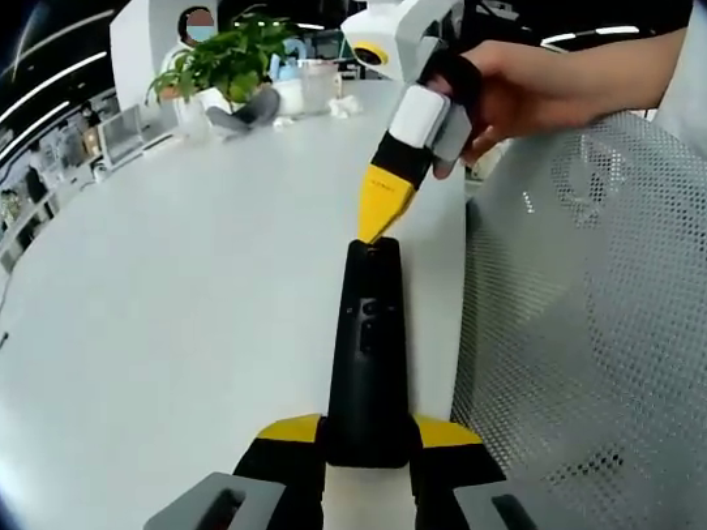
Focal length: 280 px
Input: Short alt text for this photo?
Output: Two yellow-tipped grippers at a black handheld device
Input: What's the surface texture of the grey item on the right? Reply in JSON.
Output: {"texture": "perforated mesh"}
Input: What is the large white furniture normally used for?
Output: It is a table, used for working at or putting things on.
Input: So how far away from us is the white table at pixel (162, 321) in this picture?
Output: 17.1 centimetres
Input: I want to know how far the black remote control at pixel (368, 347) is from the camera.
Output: 13.3 centimetres
